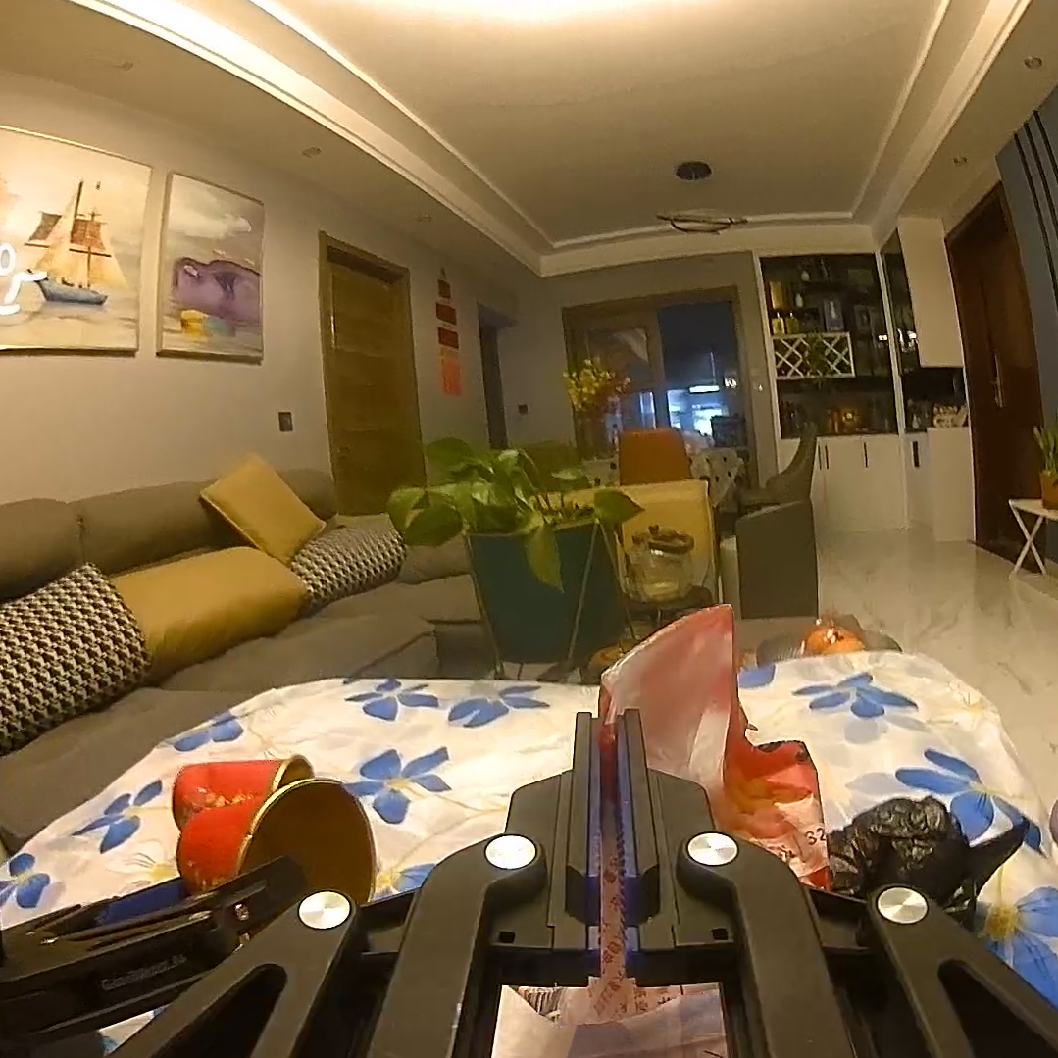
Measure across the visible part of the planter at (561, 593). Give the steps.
Physical size ≈ 15.9 cm
Edges: (480, 602), (618, 588)
Apparent size = √((618 − 480)² + (602 − 588)²) = 139 px
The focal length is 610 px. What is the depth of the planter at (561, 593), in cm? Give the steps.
Depth = focal length × physical size ÷ apparent size = 610 × 15.9 ÷ 139 = 69.8 cm
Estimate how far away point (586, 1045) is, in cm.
18.8
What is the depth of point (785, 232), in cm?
420.4
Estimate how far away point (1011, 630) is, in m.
2.034
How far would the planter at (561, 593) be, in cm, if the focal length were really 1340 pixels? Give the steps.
Depth = focal length × physical size ÷ apparent size = 1340 × 15.9 ÷ 139 = 153.3 cm
